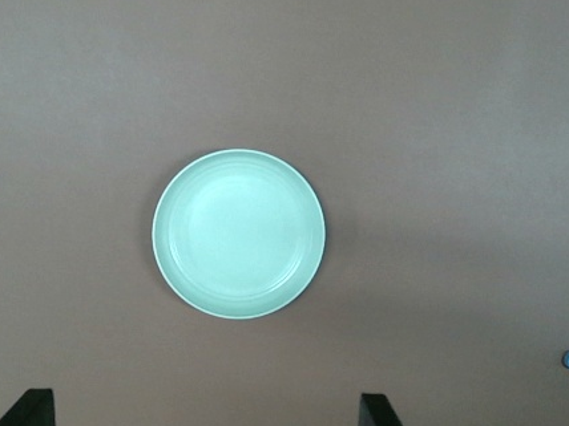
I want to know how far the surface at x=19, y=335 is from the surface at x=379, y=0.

588 mm

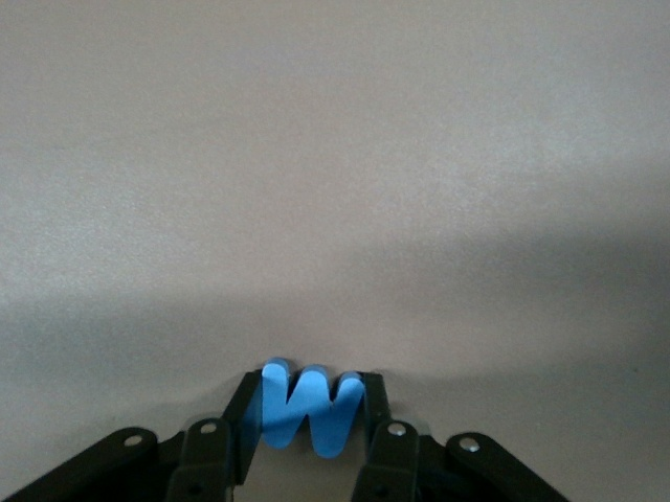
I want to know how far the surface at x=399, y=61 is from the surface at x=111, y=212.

127 mm

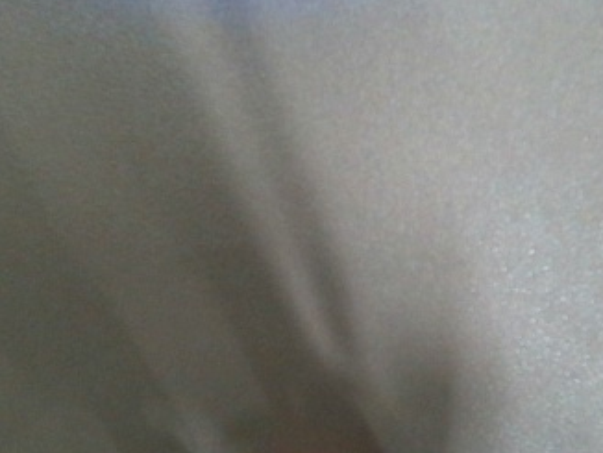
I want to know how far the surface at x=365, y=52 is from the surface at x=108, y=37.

45 mm

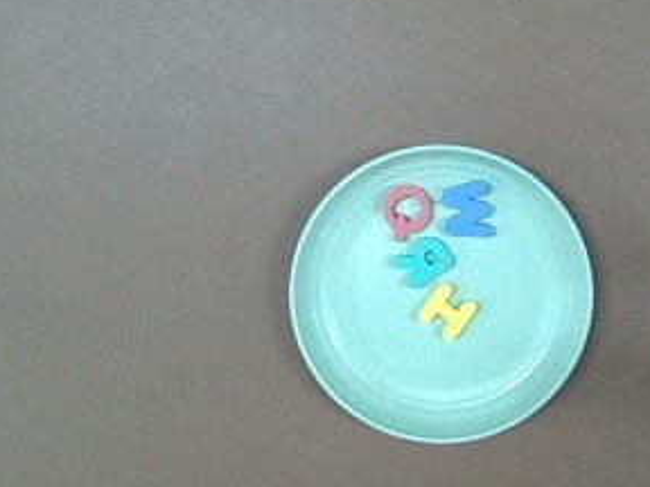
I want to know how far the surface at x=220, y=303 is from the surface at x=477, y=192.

193 mm

